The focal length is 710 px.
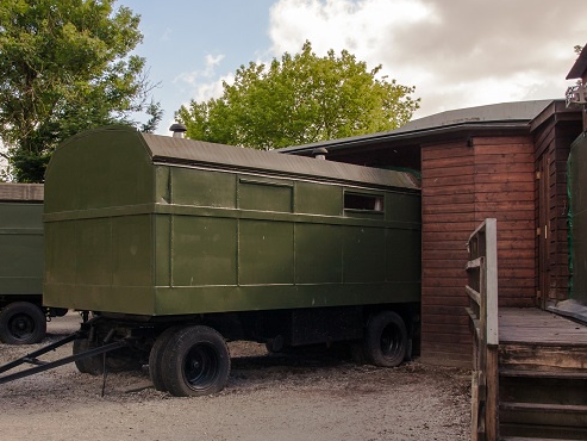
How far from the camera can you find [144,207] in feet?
27.2

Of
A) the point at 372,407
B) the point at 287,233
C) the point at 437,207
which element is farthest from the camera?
the point at 437,207

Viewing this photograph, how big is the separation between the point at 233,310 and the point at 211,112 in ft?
109

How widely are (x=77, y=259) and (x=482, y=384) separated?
5.79m

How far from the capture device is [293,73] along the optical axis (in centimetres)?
3940

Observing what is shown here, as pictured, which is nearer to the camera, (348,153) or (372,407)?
(372,407)

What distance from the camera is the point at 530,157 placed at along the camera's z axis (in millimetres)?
11144

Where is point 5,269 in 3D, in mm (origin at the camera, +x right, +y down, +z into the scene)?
(-5627, 963, 13532)

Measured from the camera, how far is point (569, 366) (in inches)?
216

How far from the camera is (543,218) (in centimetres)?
1035

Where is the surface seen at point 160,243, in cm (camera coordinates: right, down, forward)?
(-156, 27, 823)

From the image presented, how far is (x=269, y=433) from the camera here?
272 inches

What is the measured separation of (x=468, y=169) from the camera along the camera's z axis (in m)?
11.4

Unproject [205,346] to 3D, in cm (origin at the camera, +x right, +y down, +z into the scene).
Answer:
(-113, 160, 904)

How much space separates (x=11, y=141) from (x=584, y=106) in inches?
1037

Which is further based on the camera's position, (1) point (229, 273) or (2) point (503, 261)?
(2) point (503, 261)

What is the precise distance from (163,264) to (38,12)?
25211mm

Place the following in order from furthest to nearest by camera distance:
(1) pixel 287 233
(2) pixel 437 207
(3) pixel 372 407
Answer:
(2) pixel 437 207, (1) pixel 287 233, (3) pixel 372 407

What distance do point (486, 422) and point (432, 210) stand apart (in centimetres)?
704

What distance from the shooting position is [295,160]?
1027 centimetres

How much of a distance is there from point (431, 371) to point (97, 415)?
5.72 metres

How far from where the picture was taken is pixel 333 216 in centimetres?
1074

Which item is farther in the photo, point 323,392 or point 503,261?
point 503,261
